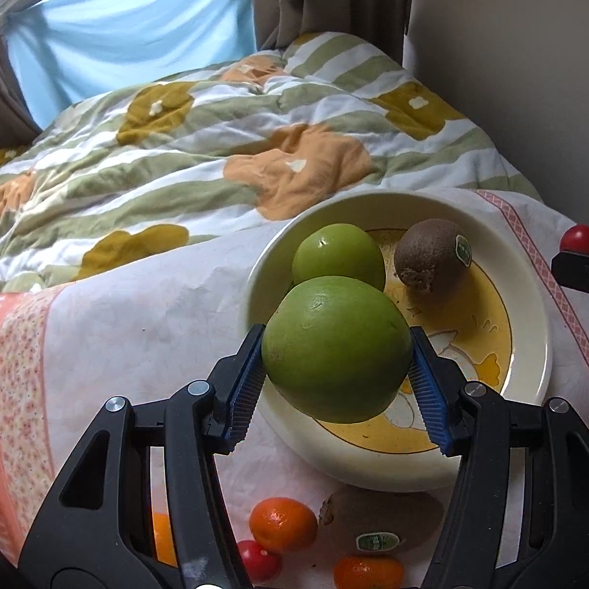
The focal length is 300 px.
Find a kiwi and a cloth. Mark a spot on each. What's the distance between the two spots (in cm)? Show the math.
Kiwi: pixel (432, 257), depth ≈ 17.2 cm
Cloth: pixel (139, 330), depth ≈ 18.1 cm
Offset in the image plane ≈ 21.1 cm
Depth offset = 18.1 - 17.2 = 0.9 cm
Total distance = √(offset in the image plane² + depth offset²) = √(21.1² + 0.9²) = 21.1 cm
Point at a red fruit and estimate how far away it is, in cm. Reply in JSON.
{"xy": [580, 238], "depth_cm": 11.1}
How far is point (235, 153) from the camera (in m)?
0.576
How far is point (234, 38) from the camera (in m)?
0.961
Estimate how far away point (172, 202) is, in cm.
47.9
